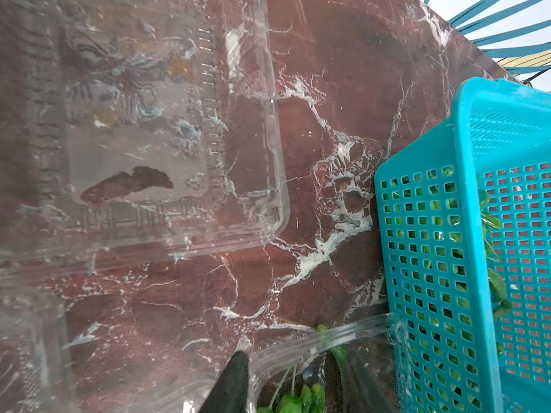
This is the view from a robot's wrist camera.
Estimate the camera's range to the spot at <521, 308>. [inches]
12.4 inches
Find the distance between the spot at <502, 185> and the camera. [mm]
329 millimeters
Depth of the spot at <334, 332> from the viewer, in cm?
22.9 centimeters
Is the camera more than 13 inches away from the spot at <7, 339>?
No
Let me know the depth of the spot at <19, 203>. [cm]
14.7 centimeters
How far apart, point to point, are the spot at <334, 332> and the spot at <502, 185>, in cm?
29.4 centimeters
